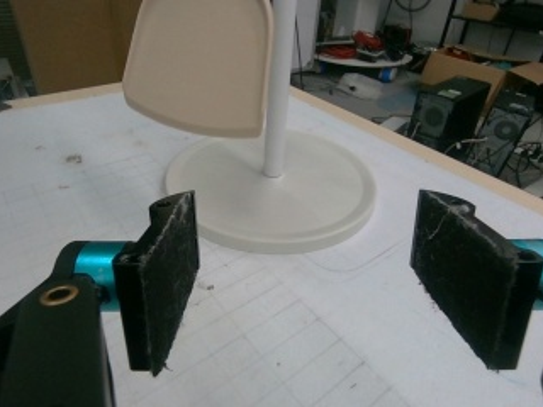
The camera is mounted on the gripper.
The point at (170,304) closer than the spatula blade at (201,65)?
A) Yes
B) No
A
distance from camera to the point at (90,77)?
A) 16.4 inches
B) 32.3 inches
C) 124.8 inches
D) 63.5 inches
D
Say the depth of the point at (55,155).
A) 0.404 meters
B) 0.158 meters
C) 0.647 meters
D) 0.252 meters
A
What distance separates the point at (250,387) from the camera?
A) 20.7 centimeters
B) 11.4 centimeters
A
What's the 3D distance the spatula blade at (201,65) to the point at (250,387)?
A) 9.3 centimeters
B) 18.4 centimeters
B
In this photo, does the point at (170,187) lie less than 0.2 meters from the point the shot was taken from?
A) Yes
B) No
B
